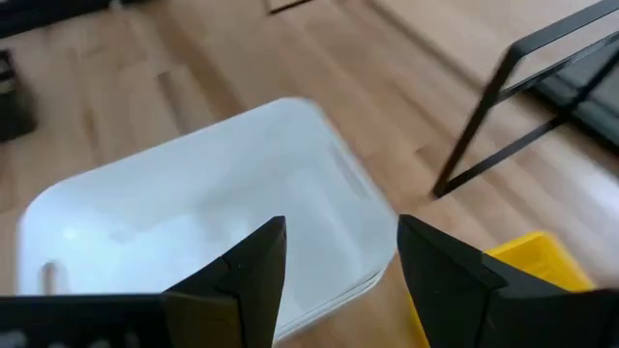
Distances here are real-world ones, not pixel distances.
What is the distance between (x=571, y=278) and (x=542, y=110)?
0.845ft

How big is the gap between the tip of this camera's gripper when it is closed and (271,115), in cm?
15.4

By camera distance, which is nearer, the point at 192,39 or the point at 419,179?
the point at 419,179

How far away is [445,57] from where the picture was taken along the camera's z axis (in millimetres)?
455

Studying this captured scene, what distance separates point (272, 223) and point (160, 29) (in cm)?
54.6

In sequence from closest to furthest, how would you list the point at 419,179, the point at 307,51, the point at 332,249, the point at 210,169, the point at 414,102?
1. the point at 210,169
2. the point at 332,249
3. the point at 419,179
4. the point at 414,102
5. the point at 307,51

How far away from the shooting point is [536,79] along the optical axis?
0.727 feet

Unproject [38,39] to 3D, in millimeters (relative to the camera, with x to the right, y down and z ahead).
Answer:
(-455, -224, 508)

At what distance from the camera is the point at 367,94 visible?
1.376 feet

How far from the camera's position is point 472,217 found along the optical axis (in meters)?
0.320

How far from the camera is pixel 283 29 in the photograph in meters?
0.502

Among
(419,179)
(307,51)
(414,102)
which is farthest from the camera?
(307,51)

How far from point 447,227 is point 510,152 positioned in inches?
5.12

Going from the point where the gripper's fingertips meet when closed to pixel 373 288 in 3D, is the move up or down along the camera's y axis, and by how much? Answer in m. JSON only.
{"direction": "down", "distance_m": 0.083}

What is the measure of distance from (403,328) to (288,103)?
0.210 metres

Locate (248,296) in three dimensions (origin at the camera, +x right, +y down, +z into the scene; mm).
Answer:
(-14, 24, 63)

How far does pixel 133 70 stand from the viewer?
459 millimetres

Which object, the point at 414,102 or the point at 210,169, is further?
the point at 414,102

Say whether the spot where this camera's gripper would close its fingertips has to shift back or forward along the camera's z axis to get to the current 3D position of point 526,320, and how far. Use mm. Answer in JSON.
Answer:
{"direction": "back", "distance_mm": 59}

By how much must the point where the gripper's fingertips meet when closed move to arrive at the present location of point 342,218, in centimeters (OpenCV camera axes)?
(1.6, 2.5, 21.3)

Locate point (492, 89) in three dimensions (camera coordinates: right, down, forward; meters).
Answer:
(0.114, -0.057, 0.203)

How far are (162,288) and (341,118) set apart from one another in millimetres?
269

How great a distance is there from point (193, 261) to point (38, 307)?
27.6 centimetres

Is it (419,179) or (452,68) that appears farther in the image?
(452,68)

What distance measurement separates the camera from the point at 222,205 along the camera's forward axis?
306mm

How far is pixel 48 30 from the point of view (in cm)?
52.0

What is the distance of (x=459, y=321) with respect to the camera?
69 millimetres
